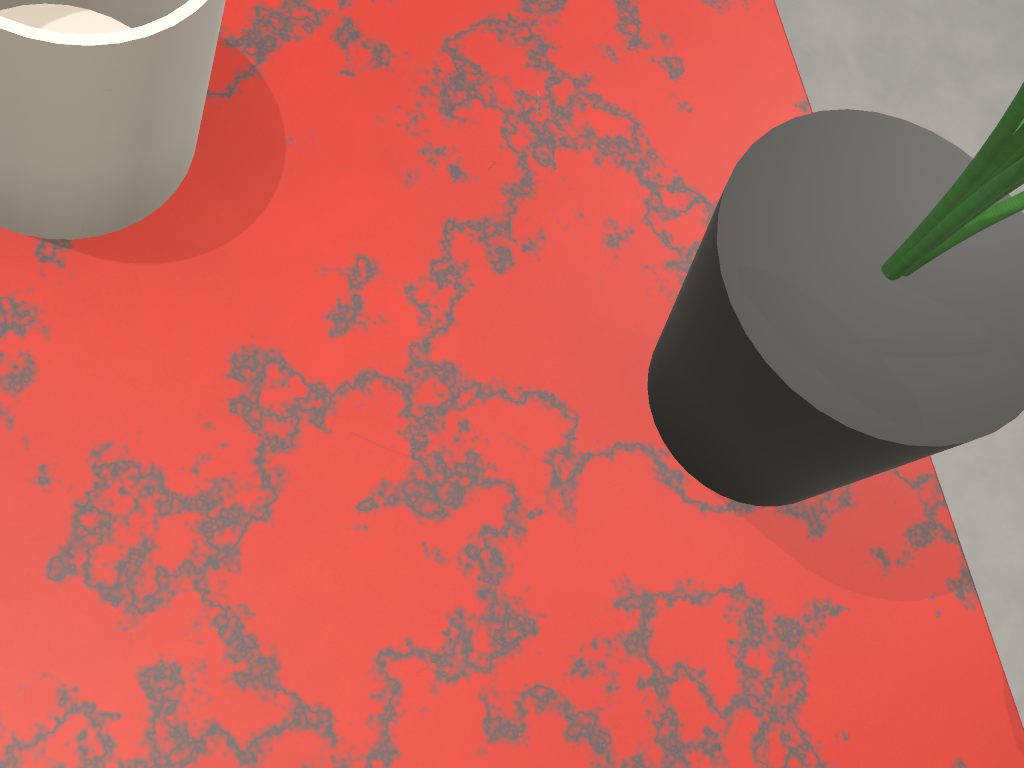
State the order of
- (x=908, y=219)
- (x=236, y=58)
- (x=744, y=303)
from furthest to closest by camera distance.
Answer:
(x=236, y=58), (x=908, y=219), (x=744, y=303)

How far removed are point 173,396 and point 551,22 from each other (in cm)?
17.9

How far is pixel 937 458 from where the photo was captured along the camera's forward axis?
50.98 inches

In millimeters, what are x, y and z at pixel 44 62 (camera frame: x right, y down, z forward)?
(-105, -72, 357)

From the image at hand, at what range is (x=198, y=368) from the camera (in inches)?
16.84

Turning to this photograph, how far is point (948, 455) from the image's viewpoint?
129.9cm

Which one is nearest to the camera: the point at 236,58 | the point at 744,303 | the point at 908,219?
the point at 744,303

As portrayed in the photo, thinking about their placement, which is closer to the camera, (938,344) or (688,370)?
(938,344)

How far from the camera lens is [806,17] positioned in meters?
1.447

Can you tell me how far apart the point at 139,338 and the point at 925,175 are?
21.2 cm

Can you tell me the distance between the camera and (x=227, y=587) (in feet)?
1.333

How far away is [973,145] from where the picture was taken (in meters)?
1.442

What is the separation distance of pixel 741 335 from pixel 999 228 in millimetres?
84

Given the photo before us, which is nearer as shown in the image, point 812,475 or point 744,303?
point 744,303

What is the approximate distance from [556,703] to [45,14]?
0.788ft

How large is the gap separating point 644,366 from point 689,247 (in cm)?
4.5

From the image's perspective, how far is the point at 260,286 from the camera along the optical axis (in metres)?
0.443

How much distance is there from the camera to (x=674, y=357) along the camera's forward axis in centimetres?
43.2

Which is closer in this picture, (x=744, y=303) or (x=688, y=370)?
(x=744, y=303)

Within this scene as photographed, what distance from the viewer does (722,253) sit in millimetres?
386

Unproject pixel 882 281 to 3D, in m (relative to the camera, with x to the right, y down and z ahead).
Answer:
(0.092, -0.026, 0.397)

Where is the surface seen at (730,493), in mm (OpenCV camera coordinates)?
(62, 31, 453)

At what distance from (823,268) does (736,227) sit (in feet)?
0.079
